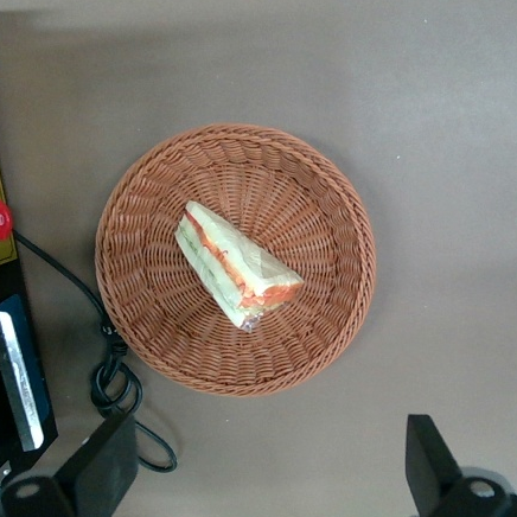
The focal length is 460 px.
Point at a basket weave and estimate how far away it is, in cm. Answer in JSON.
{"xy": [256, 176], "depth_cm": 50.0}
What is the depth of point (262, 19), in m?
0.48
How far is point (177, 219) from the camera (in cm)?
50.8
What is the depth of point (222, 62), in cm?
48.4
